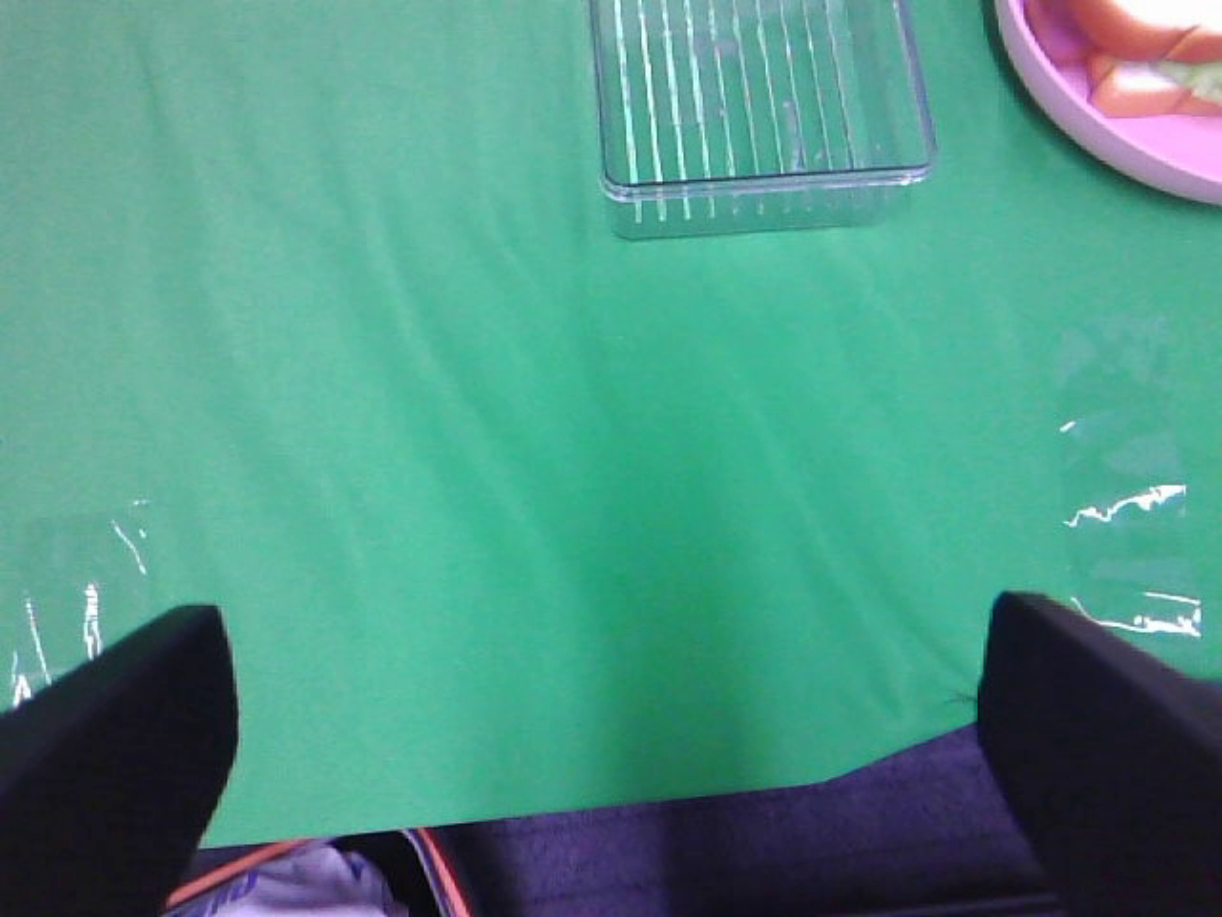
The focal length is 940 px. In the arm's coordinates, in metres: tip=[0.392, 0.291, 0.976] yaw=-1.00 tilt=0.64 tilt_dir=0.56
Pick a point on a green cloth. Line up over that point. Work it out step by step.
Green cloth: at (562, 514)
Where the gripper would land: (585, 680)
Offset right in the picture ≈ -0.009 m
Offset up in the picture ≈ 0.063 m
Picture right, in the arm's axes = (cos(yaw), sin(yaw)) = (cos(-1.00), sin(-1.00)) = (0.540, -0.841)
Picture up, in the arm's axes = (-sin(yaw), cos(yaw)) = (0.841, 0.540)
Move = offset right · picture right + offset up · picture up = -0.009 · (0.540, -0.841) + 0.063 · (0.841, 0.540) = (0.048, 0.042) m
New position = tip + move = (0.392, 0.291) + (0.048, 0.042) = (0.440, 0.333) m
Distance to move = √(0.048² + 0.042²) = 0.064 m
Lined up before the move (within 0.02 m)? 0.064 ≥ 0.02, so no
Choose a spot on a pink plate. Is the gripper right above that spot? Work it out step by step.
Pink plate: at (1173, 151)
Where the gripper would land: (585, 680)
Offset right in the picture ≈ 0.257 m
Offset up in the picture ≈ 0.228 m
Picture right, in the arm's axes = (cos(yaw), sin(yaw)) = (cos(-1.00), sin(-1.00)) = (0.540, -0.841)
Picture up, in the arm's axes = (-sin(yaw), cos(yaw)) = (0.841, 0.540)
Move = offset right · picture right + offset up · picture up = 0.257 · (0.540, -0.841) + 0.228 · (0.841, 0.540) = (0.331, -0.093) m
New position = tip + move = (0.392, 0.291) + (0.331, -0.093) = (0.723, 0.198) m
Distance to move = √(0.331² + (-0.093)²) = 0.344 m
Lined up (within 0.02 m)? 0.344 ≥ 0.02, so no
